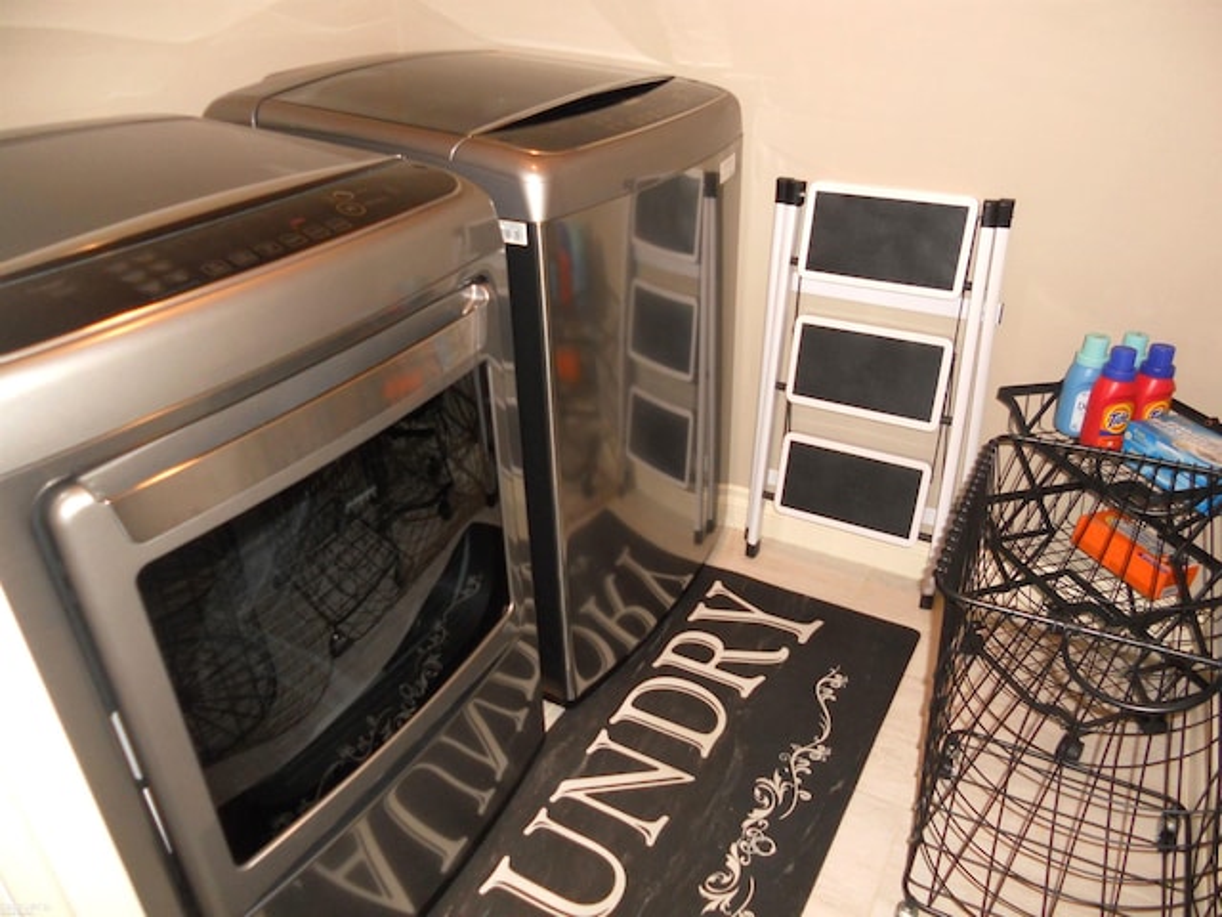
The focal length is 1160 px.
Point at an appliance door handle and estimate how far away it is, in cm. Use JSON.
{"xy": [304, 430], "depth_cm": 120.3}
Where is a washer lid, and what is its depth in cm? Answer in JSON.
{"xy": [468, 90], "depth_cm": 173.3}
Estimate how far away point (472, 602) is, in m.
1.597
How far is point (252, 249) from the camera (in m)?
1.176
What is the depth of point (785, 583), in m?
2.311
